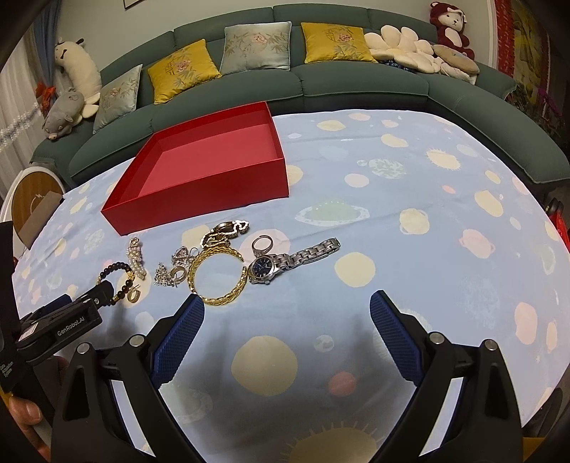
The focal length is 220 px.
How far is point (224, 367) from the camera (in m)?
0.134
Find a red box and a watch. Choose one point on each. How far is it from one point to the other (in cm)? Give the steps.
Red box: pixel (218, 161), depth ≈ 32.0 cm
Watch: pixel (266, 267), depth ≈ 17.9 cm
Offset across the image ≈ 16.4 cm
Depth offset = 32.0 − 17.9 = 14.1 cm
Total distance = √(offset across the image² + depth offset²) = √(16.4² + 14.1²) = 21.6 cm
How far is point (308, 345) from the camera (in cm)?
14.0
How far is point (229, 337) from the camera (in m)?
0.149
